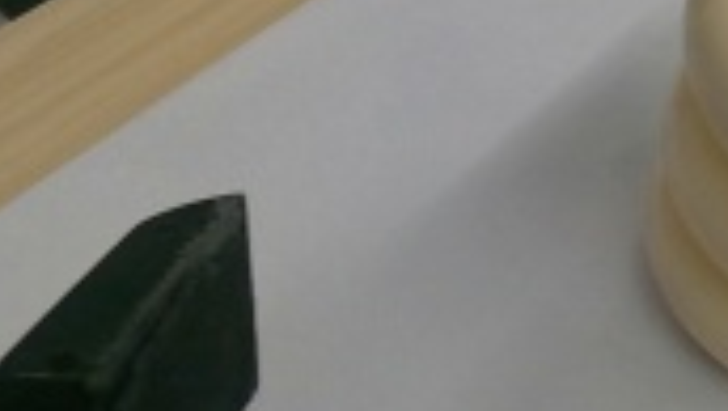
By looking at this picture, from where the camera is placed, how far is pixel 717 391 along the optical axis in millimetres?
225

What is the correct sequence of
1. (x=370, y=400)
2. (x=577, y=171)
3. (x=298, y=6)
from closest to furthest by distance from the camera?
(x=370, y=400), (x=577, y=171), (x=298, y=6)

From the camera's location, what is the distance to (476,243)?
0.26 metres

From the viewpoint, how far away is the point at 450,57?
306 mm

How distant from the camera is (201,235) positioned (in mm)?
94

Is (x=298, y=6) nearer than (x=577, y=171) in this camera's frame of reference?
No

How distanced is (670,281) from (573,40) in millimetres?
111

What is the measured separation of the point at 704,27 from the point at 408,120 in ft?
0.42

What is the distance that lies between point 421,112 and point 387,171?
2.6cm

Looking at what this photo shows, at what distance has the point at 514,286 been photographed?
25.0 cm

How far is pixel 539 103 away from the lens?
0.950 ft

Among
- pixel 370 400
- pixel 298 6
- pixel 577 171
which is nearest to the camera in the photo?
pixel 370 400

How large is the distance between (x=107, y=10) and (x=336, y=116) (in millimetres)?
126

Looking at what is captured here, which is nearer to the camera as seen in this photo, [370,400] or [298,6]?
[370,400]

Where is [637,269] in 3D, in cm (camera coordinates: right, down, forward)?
(7.6, 1.8, 24.9)

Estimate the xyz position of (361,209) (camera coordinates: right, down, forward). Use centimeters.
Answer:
(0.0, 0.1, 27.1)

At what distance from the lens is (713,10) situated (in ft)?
0.57

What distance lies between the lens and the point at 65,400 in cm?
7.0

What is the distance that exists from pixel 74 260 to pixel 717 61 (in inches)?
7.27

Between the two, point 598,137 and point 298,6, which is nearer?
point 598,137

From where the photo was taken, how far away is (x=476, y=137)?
283 millimetres

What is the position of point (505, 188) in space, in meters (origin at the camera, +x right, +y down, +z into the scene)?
(0.043, -0.005, 0.271)

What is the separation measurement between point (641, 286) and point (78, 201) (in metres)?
0.17
